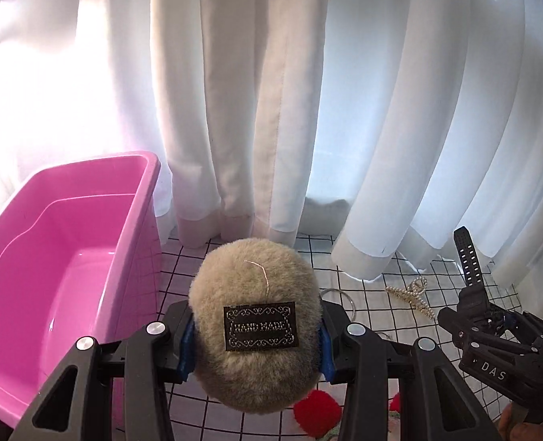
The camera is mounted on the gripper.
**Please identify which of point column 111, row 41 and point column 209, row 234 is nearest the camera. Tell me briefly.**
Closer: point column 111, row 41

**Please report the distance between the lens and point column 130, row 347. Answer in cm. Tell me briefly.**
Approximately 6.4 centimeters.

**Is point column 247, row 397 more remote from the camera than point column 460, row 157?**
No.

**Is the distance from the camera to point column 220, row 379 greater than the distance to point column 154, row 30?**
No.

